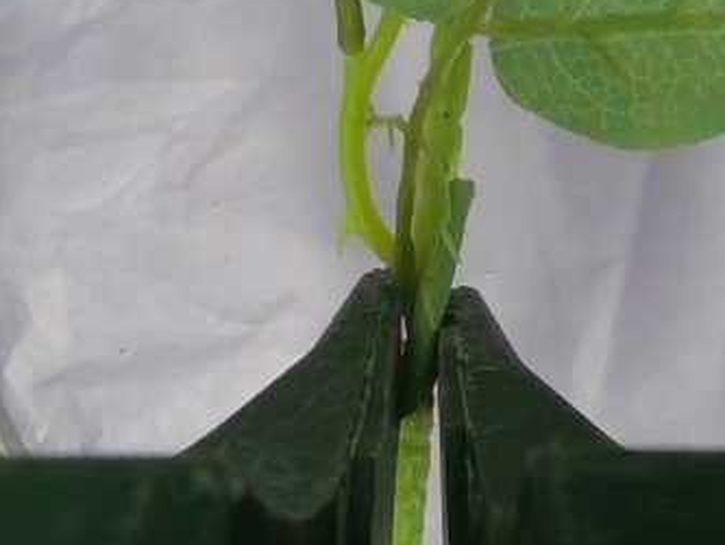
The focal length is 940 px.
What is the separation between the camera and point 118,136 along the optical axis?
0.783 feet

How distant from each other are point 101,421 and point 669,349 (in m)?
0.14

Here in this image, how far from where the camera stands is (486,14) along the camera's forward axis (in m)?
0.11

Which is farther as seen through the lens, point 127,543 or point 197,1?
point 197,1

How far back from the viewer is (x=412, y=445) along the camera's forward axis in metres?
0.13

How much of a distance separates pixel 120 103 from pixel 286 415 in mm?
163

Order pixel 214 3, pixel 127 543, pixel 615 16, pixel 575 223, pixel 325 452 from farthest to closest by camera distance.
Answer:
pixel 214 3
pixel 575 223
pixel 615 16
pixel 325 452
pixel 127 543

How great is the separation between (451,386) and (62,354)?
0.560ft

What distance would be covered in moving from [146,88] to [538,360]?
0.12 m

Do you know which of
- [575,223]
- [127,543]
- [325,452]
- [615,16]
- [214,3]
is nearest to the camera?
[127,543]

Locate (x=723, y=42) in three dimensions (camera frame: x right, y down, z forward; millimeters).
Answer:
(41, -26, 103)

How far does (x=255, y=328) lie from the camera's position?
23.7cm

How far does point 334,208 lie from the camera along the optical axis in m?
0.23

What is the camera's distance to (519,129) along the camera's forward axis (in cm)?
20.9

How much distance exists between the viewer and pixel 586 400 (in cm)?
21.0

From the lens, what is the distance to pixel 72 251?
0.805ft

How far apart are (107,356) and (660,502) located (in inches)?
8.95

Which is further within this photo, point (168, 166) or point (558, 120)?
point (168, 166)

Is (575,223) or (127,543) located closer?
(127,543)

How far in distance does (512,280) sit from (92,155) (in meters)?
0.11

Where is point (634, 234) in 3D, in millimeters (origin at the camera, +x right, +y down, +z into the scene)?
(59, -8, 199)

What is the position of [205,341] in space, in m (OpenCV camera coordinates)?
(-0.038, 0.017, 0.240)

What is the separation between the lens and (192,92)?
0.764 ft
